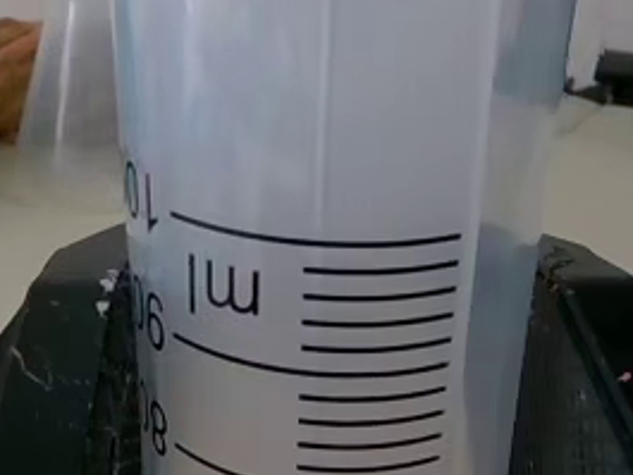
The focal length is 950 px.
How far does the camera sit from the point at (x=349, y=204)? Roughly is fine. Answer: Approx. 7 centimetres
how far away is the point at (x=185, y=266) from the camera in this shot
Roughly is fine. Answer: Approx. 8 centimetres
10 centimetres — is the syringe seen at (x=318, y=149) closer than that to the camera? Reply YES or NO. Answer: YES
